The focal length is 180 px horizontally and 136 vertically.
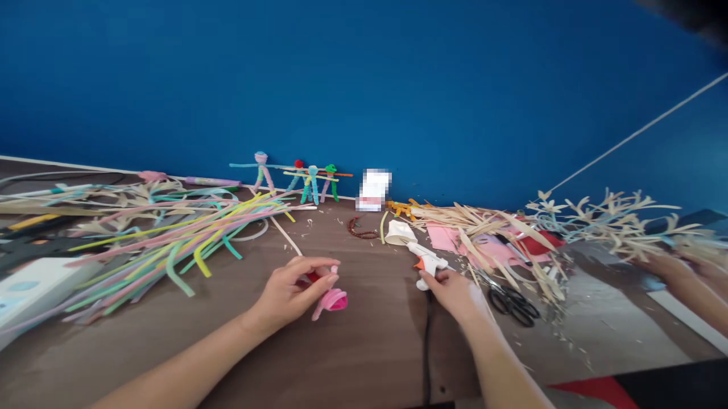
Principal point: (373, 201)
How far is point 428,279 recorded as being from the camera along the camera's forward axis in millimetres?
343

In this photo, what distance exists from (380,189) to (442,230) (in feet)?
0.791

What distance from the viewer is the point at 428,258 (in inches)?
15.90

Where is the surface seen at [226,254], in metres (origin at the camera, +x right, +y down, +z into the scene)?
(-0.263, 0.126, 0.329)

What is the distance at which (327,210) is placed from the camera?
1.607 ft

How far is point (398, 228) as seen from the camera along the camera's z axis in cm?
45.4

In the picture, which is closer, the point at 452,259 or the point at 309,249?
the point at 309,249

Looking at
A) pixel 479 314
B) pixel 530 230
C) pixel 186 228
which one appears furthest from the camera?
pixel 530 230

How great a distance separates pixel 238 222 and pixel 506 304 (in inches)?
22.64

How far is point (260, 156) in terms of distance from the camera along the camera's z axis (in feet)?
1.344

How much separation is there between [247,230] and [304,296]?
0.254 meters

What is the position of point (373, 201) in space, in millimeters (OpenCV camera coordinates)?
(1, -1, 528)

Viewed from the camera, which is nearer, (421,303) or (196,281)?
(196,281)

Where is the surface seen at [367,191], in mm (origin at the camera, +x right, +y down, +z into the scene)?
(-15, -42, 522)

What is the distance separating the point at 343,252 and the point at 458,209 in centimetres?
41.3

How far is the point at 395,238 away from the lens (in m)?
0.439

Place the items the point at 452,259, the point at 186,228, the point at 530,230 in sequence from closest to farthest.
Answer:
the point at 186,228 < the point at 452,259 < the point at 530,230

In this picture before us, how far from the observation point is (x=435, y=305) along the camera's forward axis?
33.1cm

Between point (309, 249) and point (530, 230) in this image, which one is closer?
point (309, 249)

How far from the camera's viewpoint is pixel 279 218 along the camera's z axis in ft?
1.414

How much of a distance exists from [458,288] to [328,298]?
223 millimetres

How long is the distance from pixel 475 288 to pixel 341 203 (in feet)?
1.288

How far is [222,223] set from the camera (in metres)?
0.339
